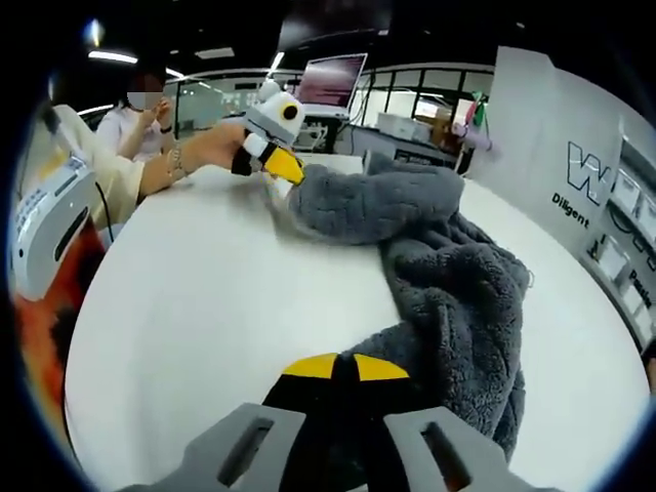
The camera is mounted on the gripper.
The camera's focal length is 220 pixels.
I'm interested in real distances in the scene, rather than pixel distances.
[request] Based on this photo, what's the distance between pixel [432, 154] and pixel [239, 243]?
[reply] 96.0 inches.
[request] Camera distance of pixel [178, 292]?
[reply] 5.5 inches.
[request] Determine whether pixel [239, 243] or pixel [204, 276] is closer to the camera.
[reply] Pixel [204, 276].
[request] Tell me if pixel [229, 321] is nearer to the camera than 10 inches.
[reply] Yes.
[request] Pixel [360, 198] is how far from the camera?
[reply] 8.4 inches.
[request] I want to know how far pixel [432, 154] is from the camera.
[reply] 81.4 inches.
